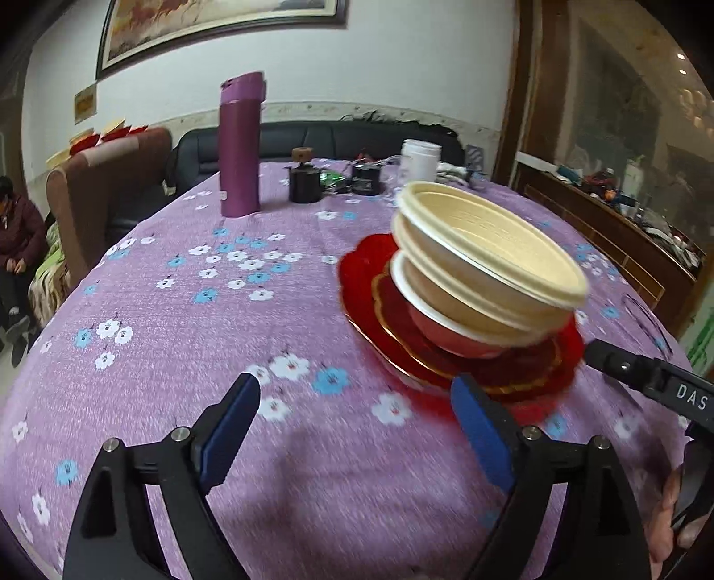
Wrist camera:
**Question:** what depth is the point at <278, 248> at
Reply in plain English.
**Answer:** Around 304 millimeters.

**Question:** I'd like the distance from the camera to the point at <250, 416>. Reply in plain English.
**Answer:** It's roughly 98 millimeters from the lens.

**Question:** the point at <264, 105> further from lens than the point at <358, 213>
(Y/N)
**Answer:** Y

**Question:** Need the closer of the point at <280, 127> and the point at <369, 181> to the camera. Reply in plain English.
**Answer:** The point at <369, 181>, I think.

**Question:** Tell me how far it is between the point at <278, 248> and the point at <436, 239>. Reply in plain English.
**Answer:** Somewhere around 222 millimeters.

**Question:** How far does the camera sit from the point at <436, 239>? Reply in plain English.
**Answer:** 125 millimeters.

